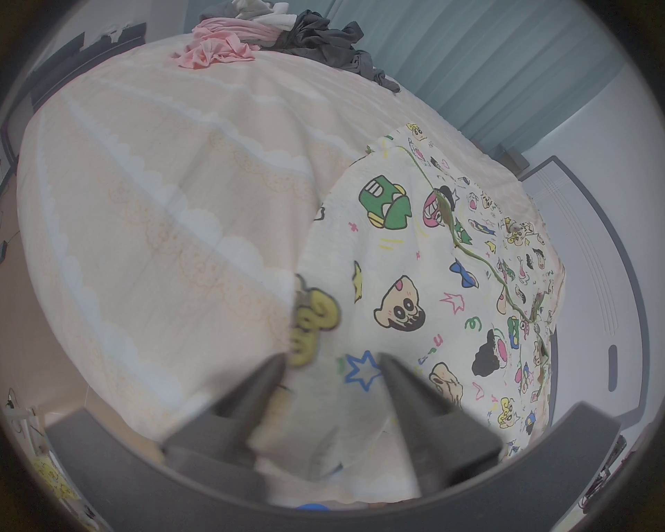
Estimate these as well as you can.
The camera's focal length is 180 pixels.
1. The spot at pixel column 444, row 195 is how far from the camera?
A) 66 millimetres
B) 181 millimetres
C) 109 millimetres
B
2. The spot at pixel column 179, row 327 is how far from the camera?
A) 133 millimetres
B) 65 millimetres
B
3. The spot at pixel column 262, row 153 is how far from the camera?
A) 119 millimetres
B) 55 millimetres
A
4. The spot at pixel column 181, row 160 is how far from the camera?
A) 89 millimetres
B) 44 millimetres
A
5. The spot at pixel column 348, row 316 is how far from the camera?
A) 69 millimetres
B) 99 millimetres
B
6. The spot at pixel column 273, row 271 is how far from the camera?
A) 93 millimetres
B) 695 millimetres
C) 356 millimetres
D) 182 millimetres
A
